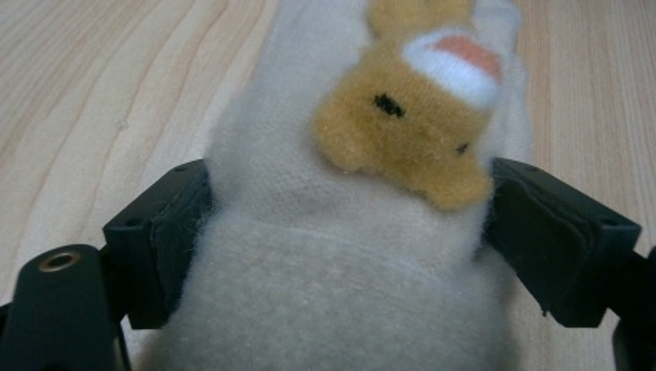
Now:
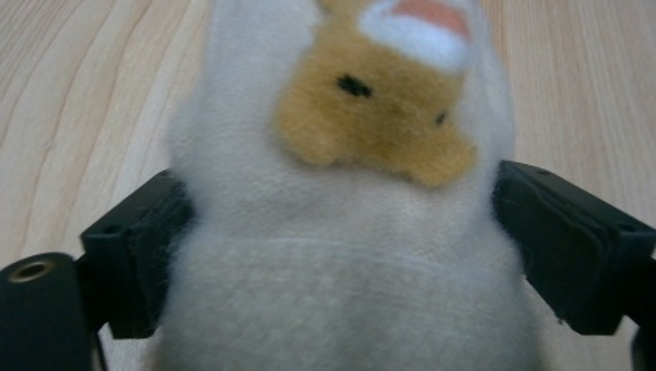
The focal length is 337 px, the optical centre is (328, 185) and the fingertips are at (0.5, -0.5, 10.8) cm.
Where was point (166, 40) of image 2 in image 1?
[237, 45]
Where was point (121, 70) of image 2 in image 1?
[193, 65]
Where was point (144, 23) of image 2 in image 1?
[218, 26]
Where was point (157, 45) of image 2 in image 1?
[228, 47]
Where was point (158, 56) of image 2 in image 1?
[228, 58]
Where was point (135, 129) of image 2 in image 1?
[202, 120]
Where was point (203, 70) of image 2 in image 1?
[257, 73]
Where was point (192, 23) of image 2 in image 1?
[261, 33]
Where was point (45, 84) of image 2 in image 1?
[123, 68]
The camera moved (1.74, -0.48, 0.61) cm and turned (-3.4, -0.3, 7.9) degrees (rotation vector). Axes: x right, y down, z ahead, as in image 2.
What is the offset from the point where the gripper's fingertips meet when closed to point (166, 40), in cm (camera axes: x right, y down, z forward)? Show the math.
Same point in image 1: (237, 45)
Lens distortion: small
With the camera's turn undone = (237, 45) rotated by (3.4, 0.3, -7.9) degrees = (216, 35)
Shift in x = 216 - 166 = 50 px
Pixels from centre = 216 - 328 = -112 px
Depth = (focal length * move right - pixels from centre * move ahead) / shift = (337 * 1.74 - (-112) * 0.61) / 50 = (586.38 - (-68.32)) / 50 = 654.7 / 50 = 13.1 cm
Right of the camera = (x - centre x) * depth / focal length = (166 - 328) * 13.1 / 337 = -6.3 cm
Down from the camera = (y - centre y) * depth / focal length = (40 - 185) * 13.1 / 337 = -5.6 cm
Offset = (right, down, depth) - fingertips = (-6.3, -5.6, 13.1) - (0.5, -0.5, 10.8) = (-6.8, -5.1, 2.3) cm
Is that point where the fingertips would close? no
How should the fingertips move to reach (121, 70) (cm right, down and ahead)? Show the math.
Same point in image 1: (193, 65)
Lens distortion: small
With the camera's turn undone = (193, 65) rotated by (3.4, 0.3, -7.9) degrees = (175, 63)
Shift in x = 175 - 121 = 54 px
Pixels from centre = 175 - 328 = -153 px
Depth = (focal length * move right - pixels from centre * move ahead) / shift = (337 * 1.74 - (-153) * 0.61) / 54 = (586.38 - (-93.33)) / 54 = 679.71 / 54 = 12.6 cm
Right of the camera = (x - centre x) * depth / focal length = (121 - 328) * 12.6 / 337 = -7.7 cm
Down from the camera = (y - centre y) * depth / focal length = (70 - 185) * 12.6 / 337 = -4.3 cm
Offset = (right, down, depth) - fingertips = (-7.7, -4.3, 12.6) - (0.5, -0.5, 10.8) = (-8.2, -3.8, 1.8) cm
Is that point where the fingertips would close? no
